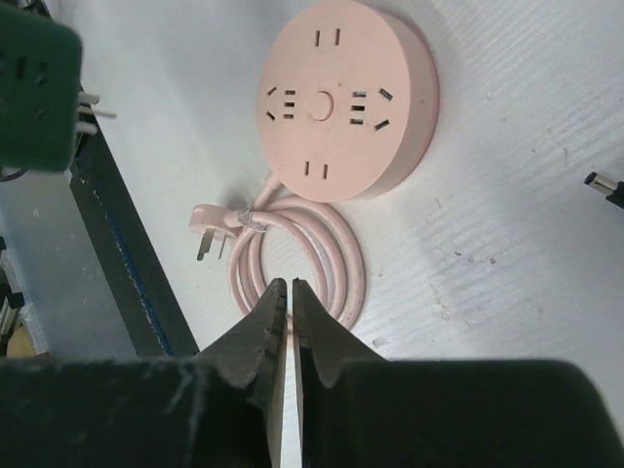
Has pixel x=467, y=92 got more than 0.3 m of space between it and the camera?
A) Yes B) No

B) No

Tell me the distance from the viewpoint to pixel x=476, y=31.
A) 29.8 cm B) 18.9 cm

B) 18.9 cm

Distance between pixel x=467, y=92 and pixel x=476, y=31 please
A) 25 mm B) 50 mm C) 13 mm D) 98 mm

A) 25 mm

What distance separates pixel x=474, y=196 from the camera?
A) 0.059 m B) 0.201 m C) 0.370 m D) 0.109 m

B) 0.201 m

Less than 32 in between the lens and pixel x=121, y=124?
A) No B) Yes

B) Yes

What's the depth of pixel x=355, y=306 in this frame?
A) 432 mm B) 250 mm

B) 250 mm

